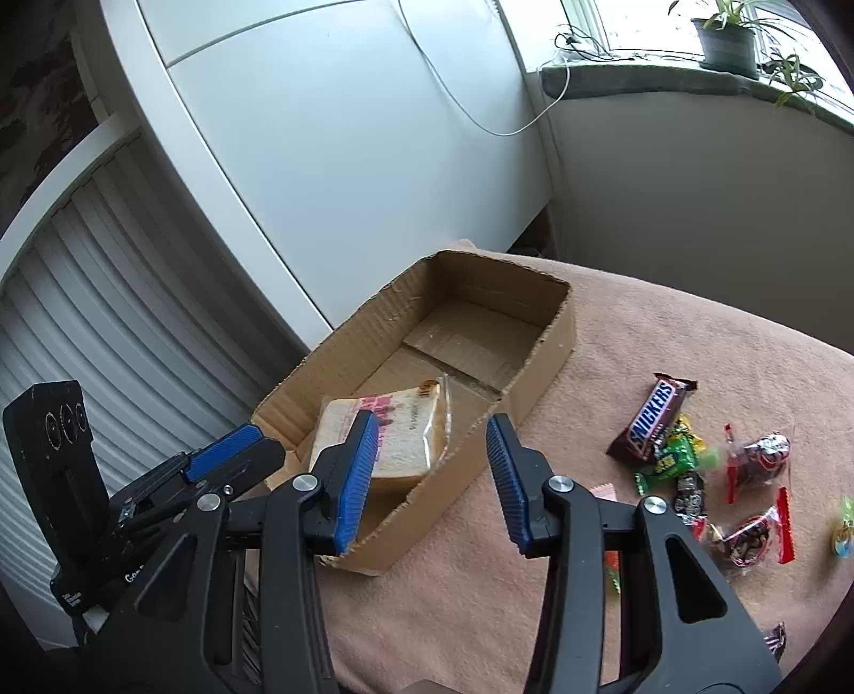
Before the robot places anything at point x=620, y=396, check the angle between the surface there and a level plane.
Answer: 0°
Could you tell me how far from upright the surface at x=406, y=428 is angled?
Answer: 86°
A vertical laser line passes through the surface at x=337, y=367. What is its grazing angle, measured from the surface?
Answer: 10°
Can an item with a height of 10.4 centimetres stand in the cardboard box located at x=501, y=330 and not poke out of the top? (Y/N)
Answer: N
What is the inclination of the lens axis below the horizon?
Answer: 43°
